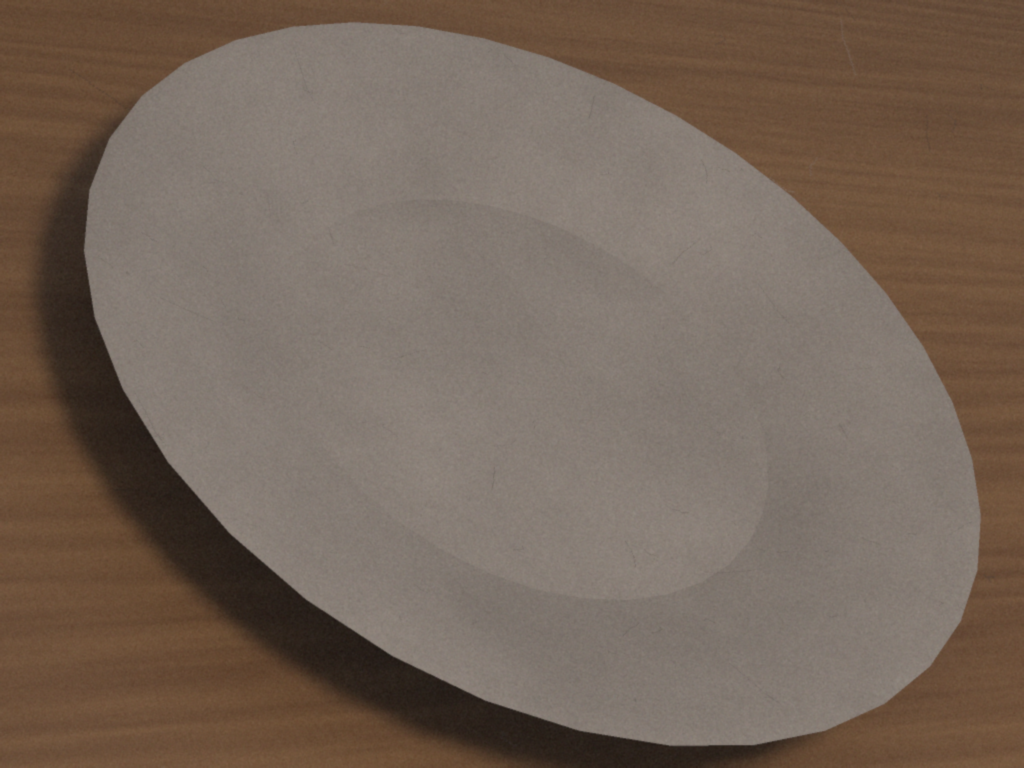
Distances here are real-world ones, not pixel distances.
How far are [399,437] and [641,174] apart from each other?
0.106 metres

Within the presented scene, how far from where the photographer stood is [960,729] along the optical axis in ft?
1.201

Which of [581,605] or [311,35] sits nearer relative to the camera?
[581,605]

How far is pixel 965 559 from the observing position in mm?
372

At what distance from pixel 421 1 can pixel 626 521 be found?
162 mm

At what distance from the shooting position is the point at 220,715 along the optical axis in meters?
0.301

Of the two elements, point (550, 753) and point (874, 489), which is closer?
point (550, 753)

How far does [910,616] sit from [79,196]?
0.576ft

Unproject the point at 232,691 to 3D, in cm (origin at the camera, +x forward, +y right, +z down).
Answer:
(30.5, -4.4, 4.9)

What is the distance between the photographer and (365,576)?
31.3 cm

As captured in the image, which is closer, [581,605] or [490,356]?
[581,605]

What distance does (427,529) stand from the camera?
340 millimetres

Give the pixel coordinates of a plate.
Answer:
(532, 384)

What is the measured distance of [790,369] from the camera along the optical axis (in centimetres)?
40.8

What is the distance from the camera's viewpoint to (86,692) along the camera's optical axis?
0.965 feet

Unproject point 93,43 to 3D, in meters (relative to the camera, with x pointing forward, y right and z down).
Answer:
(0.403, -0.087, -0.071)

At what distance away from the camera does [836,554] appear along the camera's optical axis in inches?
14.56

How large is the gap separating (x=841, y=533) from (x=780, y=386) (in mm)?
42
